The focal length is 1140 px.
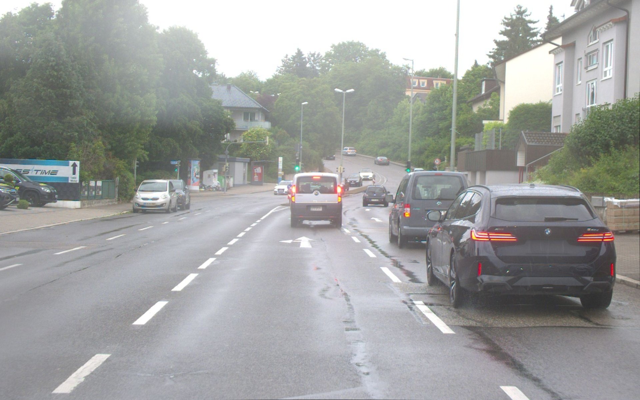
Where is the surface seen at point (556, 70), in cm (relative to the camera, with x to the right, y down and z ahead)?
(1497, -784, 7160)

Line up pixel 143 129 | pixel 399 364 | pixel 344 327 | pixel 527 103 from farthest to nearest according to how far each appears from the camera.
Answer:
pixel 527 103 > pixel 143 129 > pixel 344 327 > pixel 399 364

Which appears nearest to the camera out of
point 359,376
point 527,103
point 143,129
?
point 359,376

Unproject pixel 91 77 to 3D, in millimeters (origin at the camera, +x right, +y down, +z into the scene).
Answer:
(-11685, -6094, 58925)

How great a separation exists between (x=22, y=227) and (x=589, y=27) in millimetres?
34785

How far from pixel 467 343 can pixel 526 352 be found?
664mm

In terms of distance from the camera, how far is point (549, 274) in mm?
12554

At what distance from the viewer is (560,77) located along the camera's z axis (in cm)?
7159

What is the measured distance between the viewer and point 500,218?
12.7 metres

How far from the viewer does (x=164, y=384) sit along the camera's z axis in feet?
28.0

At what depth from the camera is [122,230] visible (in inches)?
1326

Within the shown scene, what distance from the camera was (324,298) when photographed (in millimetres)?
14877

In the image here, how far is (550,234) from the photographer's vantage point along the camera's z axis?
12622mm

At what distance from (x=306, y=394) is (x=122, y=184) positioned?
182ft

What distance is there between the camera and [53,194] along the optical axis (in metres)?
50.9

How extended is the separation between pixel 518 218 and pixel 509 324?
118 centimetres

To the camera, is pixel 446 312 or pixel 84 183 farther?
pixel 84 183

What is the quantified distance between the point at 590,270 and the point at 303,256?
10680 millimetres

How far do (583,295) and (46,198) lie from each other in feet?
134

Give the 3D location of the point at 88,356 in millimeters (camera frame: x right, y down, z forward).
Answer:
(-1957, 1365, 9750)

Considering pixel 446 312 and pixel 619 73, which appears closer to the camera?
pixel 446 312

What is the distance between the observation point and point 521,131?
62450 millimetres

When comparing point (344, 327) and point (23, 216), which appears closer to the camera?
point (344, 327)
